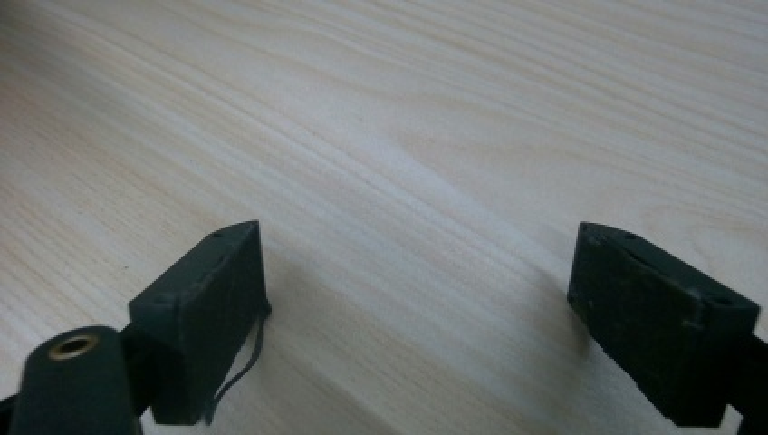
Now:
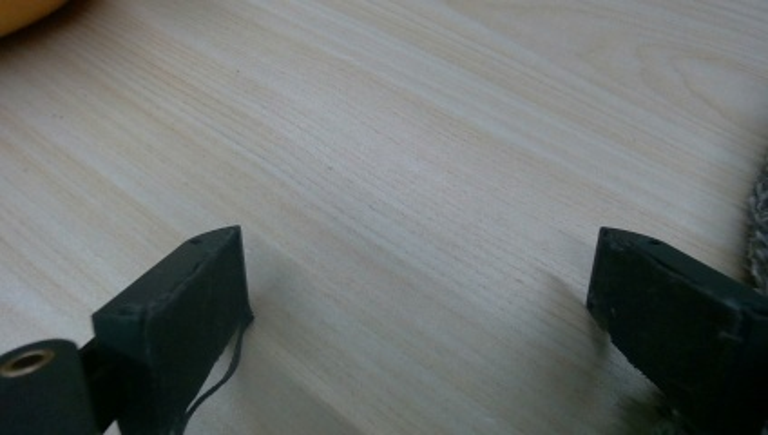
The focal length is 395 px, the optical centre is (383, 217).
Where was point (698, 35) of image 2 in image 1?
[721, 193]
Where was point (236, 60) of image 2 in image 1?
[129, 245]
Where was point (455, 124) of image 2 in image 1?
[406, 352]
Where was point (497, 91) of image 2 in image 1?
[463, 293]
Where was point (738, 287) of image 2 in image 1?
on the gripper
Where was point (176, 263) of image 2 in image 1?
on the gripper
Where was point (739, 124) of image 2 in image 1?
out of view
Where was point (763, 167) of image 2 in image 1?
out of view
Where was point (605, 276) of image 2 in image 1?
on the gripper
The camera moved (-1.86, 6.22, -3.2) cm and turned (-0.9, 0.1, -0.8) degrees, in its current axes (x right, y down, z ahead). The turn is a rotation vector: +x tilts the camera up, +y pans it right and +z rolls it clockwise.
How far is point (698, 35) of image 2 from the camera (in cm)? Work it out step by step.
In image 1: (721, 193)
Lens distortion: small
Without the rotation = (721, 193) rotated by (0.9, -0.1, 0.8) degrees = (720, 192)
Parallax in y = 192 − 35 = 157 px
Pixels from centre = 192 − 217 = -25 px
Depth = (focal length × move down − pixels from centre × move ahead) ÷ parallax = (395 × 6.22 − (-25) × (-3.2)) ÷ 157 = (2456.9 − 80) ÷ 157 = 2376.9 ÷ 157 = 15.1 cm
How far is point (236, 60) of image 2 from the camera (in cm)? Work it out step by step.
In image 1: (129, 245)
Lens distortion: small
Without the rotation = (129, 245) rotated by (0.9, -0.1, 0.8) degrees = (128, 235)
Parallax in y = 235 − 60 = 175 px
Pixels from centre = 235 − 217 = 18 px
Depth = (focal length × move down − pixels from centre × move ahead) ÷ parallax = (395 × 6.22 − 18 × (-3.2)) ÷ 175 = (2456.9 − (-57.6)) ÷ 175 = 2514.5 ÷ 175 = 14.4 cm
